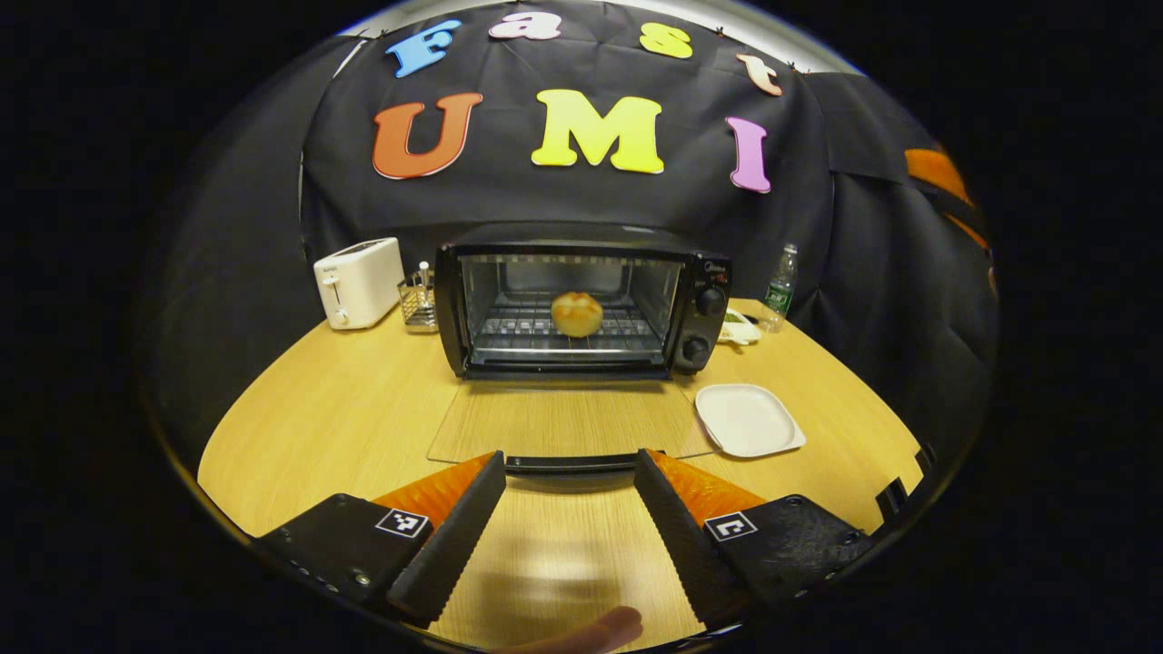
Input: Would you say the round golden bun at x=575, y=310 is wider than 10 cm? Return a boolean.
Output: false
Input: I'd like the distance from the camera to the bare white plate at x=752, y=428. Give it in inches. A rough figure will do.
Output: 11 in
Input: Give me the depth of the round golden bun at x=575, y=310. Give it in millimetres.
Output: 355 mm
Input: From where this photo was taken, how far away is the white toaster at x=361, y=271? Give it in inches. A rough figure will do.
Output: 15 in
